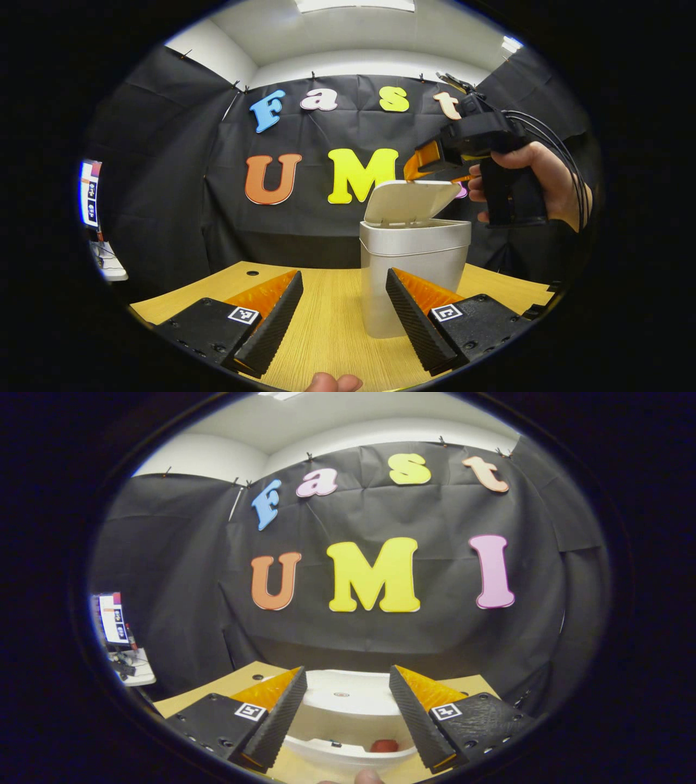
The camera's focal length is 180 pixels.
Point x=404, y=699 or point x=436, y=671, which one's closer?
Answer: Point x=404, y=699.
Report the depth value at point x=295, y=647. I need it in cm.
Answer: 74.0 cm.
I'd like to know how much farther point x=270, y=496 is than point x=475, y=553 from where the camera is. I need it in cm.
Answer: 30.8 cm.
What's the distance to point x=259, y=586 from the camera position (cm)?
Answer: 79.3 cm.
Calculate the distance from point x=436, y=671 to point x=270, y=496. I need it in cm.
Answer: 129.9 cm.
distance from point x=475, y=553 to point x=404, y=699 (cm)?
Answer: 61.2 cm.
